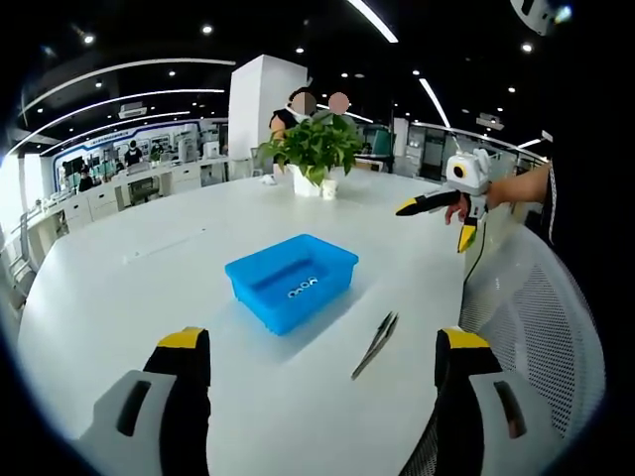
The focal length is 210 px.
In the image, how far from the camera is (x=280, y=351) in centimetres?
21.3

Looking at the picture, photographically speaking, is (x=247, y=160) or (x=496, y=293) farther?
(x=247, y=160)

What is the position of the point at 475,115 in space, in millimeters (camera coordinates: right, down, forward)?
(4035, -3195, 3594)

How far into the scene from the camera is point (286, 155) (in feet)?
2.287

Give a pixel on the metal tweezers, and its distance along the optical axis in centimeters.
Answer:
(376, 343), 22.9 centimeters

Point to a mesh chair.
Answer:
[536,328]

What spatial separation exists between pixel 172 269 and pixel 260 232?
232 mm

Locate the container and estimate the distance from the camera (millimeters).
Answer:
(293, 279), 337 millimeters

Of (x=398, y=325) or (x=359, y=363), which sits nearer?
(x=359, y=363)

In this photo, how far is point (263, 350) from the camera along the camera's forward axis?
21.1 centimetres

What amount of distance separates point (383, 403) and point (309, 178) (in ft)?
2.279

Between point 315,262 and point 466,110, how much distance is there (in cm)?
583.1

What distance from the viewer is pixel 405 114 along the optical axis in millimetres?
4764

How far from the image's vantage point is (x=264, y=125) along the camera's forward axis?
119.41 inches

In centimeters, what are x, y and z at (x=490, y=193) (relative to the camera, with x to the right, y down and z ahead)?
(31.7, -8.3, 28.8)

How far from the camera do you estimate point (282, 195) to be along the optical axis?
81.4cm

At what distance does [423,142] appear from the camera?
4.914 m

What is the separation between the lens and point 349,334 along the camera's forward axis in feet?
0.792

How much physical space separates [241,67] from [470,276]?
4409 mm

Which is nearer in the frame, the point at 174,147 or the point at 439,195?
the point at 439,195
